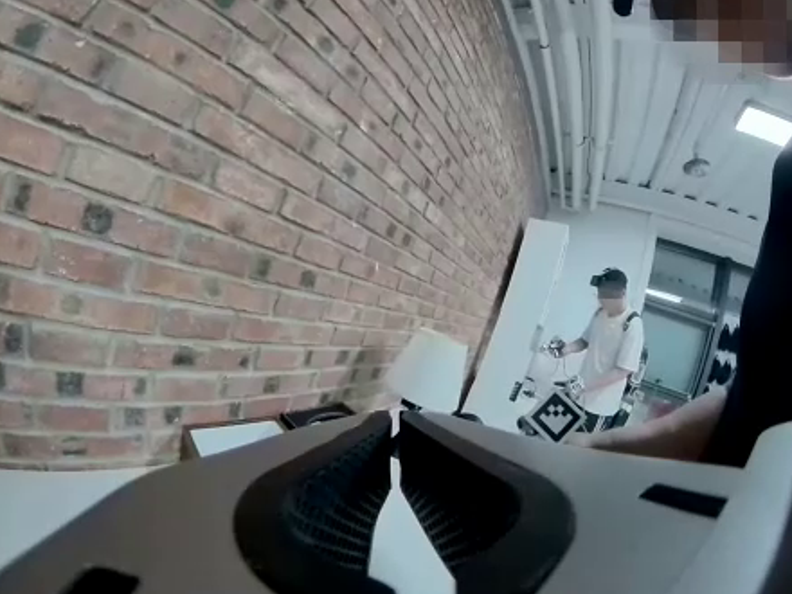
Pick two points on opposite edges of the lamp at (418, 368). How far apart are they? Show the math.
Physical span ~ 18.9 cm
Endpoints: (393, 364), (462, 377)
Apparent span = sqrt((462 - 393)**2 + (377 - 364)**2) = 70 px
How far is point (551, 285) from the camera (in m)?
1.568
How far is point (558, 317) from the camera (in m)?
2.326
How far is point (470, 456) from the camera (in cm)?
6.9
